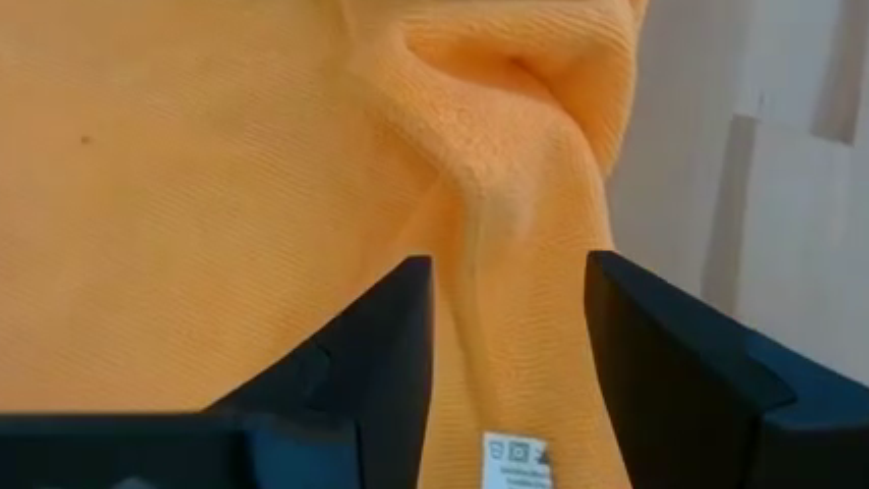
### Relative to my gripper, is the orange towel at pixel [196, 143] on the left or the right?
left

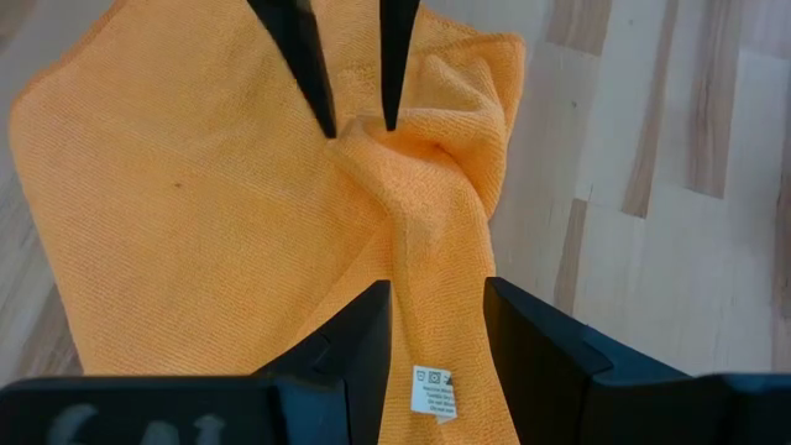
### Relative to my gripper, is the raised ridge on the left or the right?
left

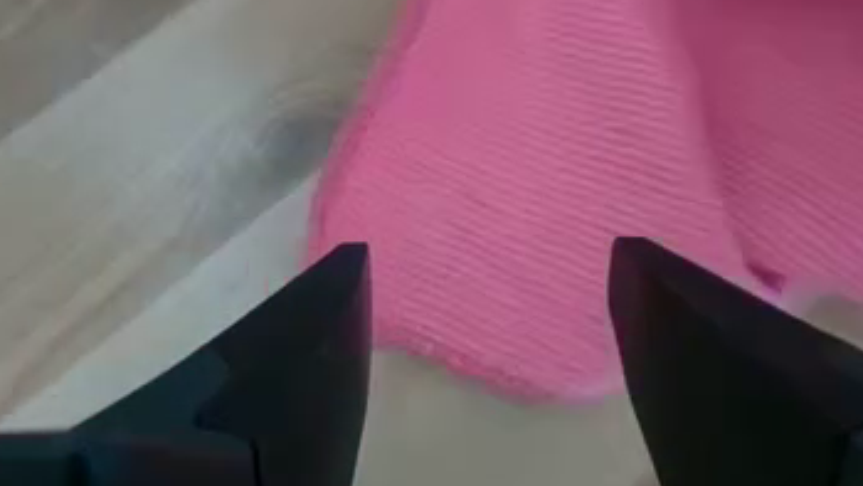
### Relative to my gripper, is the towel at pixel [802, 77] on the left or the right?
right

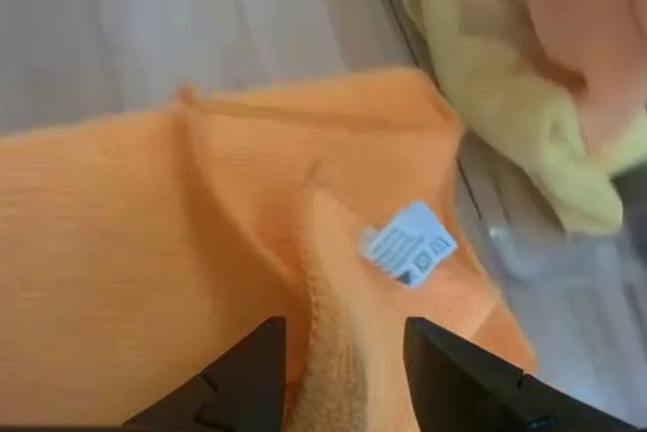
### Relative to my gripper, is the white tag on the left or the right?
right

